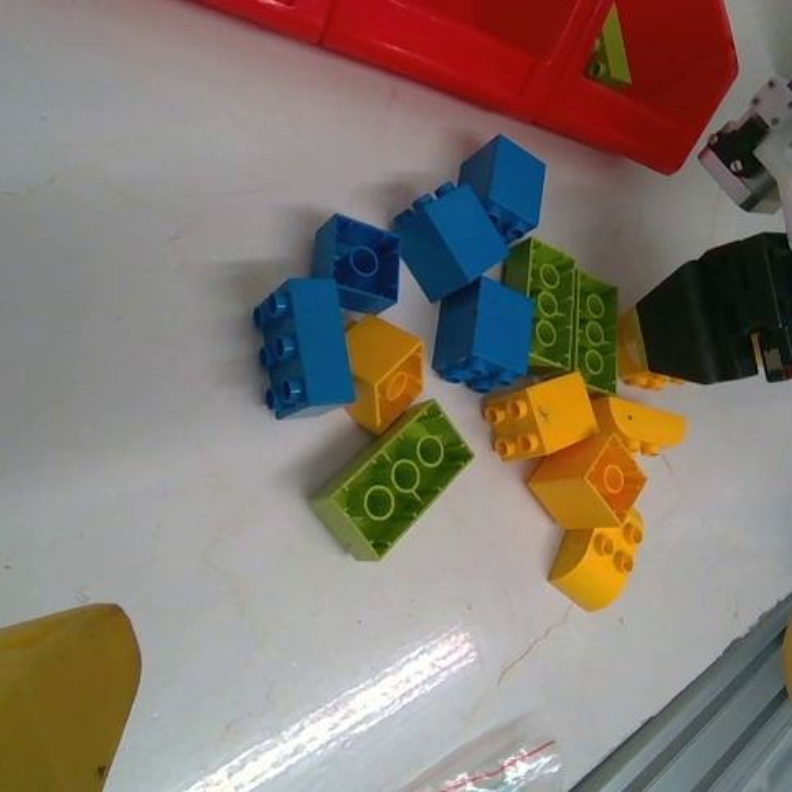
If the lime green brick at (x=596, y=297) slid sideways at a constant speed, which way, left or right, would get it out of the photo sooner?
Answer:
right
Is the gripper's horizontal pixel coordinate smaller or larger than the blue brick at (x=299, y=320)'s, when x is measured from the left edge of the camera image?
Answer:
larger
A hand sweeping in sideways from the right side of the frame would come level with which one first, the lime green brick at (x=596, y=297) or the blue brick at (x=299, y=320)?
Answer:
the lime green brick
